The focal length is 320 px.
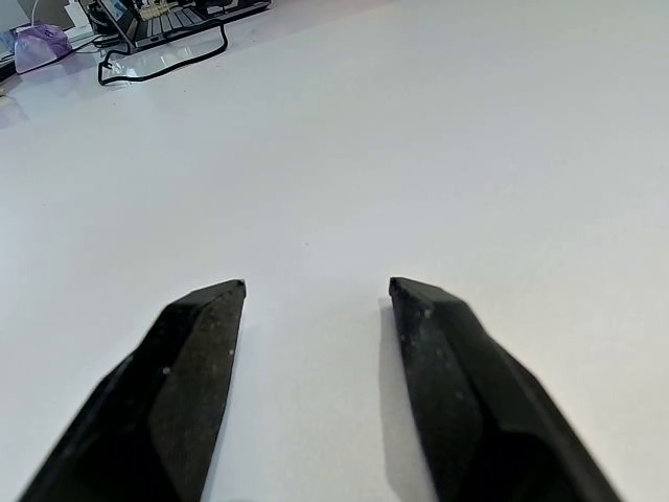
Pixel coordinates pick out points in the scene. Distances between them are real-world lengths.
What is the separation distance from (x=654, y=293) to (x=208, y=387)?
12.9 centimetres

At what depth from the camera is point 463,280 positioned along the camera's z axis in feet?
0.355

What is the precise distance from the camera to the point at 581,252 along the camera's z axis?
108mm

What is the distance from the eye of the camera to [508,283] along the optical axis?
0.343 ft

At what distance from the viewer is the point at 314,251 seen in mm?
128

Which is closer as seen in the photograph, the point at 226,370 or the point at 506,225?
the point at 226,370

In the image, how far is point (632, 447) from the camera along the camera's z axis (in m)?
0.071

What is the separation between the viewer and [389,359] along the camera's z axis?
94 mm

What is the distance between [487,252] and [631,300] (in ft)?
0.136

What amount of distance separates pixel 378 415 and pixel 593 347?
0.203 ft

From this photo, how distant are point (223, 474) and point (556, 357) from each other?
94 mm

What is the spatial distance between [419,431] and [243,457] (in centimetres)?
4.6

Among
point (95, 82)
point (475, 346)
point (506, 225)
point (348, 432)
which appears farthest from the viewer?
point (95, 82)

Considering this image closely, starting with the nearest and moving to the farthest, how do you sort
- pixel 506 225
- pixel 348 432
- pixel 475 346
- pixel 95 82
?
1. pixel 475 346
2. pixel 348 432
3. pixel 506 225
4. pixel 95 82

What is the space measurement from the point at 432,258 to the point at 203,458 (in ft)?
0.303

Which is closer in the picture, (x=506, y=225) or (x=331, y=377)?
(x=331, y=377)

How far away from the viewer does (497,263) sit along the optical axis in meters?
0.111

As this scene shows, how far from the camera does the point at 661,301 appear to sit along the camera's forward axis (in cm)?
9.2

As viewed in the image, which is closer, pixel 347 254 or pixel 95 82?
pixel 347 254

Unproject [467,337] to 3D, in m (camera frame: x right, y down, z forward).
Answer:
(0.028, 0.013, 0.063)

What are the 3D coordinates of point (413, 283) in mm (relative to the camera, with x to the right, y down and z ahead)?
(26, 4, 94)

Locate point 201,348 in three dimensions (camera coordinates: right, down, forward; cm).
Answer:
(-2.9, 1.8, 7.2)

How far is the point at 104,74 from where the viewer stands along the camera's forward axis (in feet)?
1.291
